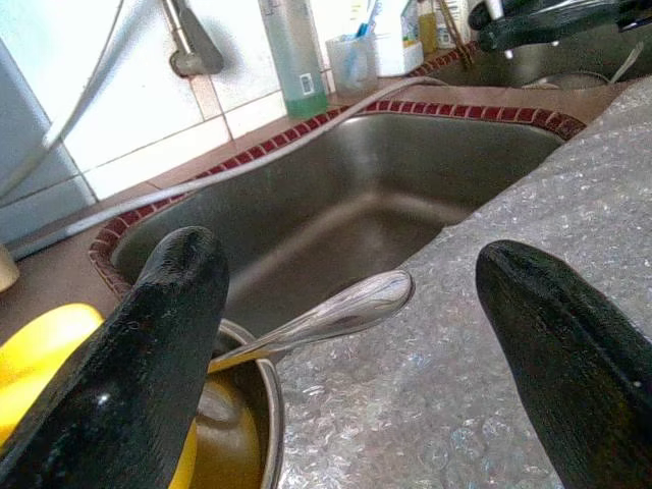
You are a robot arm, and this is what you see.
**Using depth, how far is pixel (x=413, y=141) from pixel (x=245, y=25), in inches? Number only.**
10.8

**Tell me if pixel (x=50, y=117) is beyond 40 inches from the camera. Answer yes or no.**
no

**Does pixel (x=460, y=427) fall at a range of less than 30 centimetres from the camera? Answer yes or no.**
yes

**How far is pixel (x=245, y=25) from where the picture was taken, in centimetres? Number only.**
55.0

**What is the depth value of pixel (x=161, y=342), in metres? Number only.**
0.065

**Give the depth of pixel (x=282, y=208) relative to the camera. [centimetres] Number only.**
55.2

